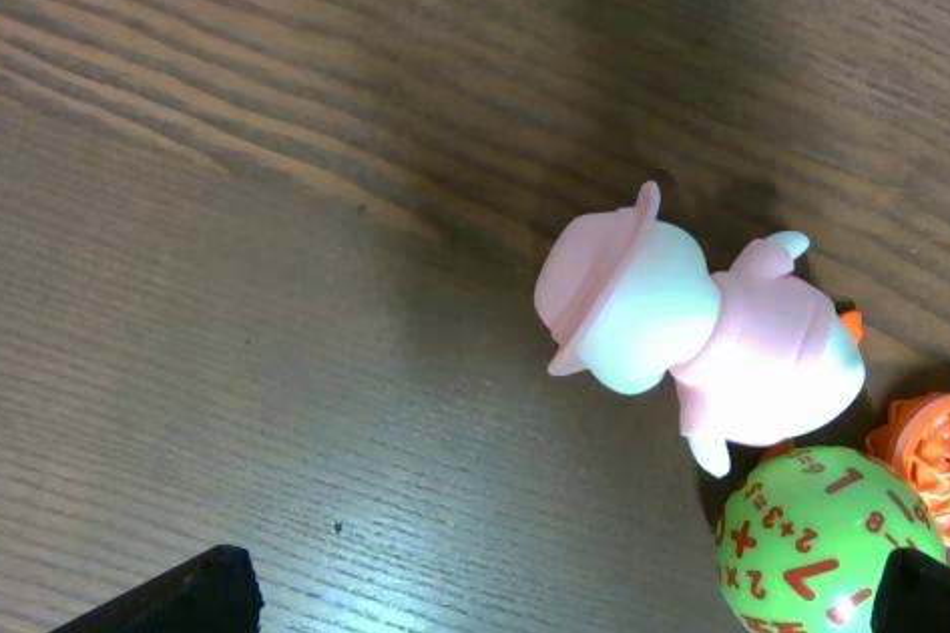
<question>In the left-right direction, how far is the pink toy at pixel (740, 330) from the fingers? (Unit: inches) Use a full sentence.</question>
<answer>In the left-right direction, the pink toy at pixel (740, 330) is displaced from the claw by 2.1 inches right.</answer>
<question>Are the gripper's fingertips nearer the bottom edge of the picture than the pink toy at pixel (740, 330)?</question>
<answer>Yes.</answer>
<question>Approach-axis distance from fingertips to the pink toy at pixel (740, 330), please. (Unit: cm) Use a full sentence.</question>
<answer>The forward offset of the pink toy at pixel (740, 330) from the gripper's fingertips along the tool axis is 10.0 centimetres.</answer>
